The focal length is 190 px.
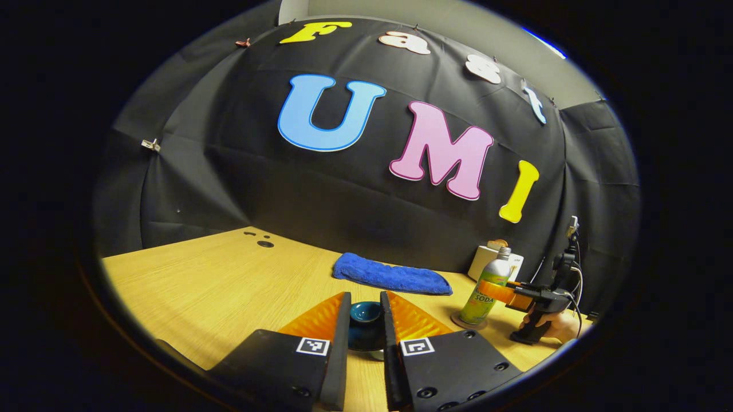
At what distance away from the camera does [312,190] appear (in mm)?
555

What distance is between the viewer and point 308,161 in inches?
20.84

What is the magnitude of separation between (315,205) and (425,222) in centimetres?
36.3

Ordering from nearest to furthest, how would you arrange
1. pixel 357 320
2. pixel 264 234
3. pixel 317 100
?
1. pixel 357 320
2. pixel 317 100
3. pixel 264 234

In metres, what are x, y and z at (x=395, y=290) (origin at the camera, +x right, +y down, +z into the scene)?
(0.074, 0.216, 0.405)

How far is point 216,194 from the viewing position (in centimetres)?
50.6

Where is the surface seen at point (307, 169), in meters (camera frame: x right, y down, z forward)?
(-0.180, -0.151, 0.536)

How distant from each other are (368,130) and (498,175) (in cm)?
50.8

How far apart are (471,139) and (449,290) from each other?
563 millimetres

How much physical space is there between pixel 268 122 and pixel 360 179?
1.290ft

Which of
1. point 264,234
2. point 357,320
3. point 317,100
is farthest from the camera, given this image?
point 264,234

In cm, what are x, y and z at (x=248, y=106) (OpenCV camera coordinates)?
(-42.8, -44.2, 46.0)

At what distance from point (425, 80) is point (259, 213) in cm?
84.3

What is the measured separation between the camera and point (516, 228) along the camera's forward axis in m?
0.566

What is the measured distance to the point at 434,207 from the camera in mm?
569

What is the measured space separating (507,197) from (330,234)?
684 mm

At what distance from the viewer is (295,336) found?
0.062 meters

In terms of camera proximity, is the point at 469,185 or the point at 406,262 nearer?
the point at 469,185

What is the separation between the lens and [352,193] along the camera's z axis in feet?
1.832

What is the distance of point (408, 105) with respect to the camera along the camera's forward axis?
0.514 meters

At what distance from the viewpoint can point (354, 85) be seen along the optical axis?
0.493 meters
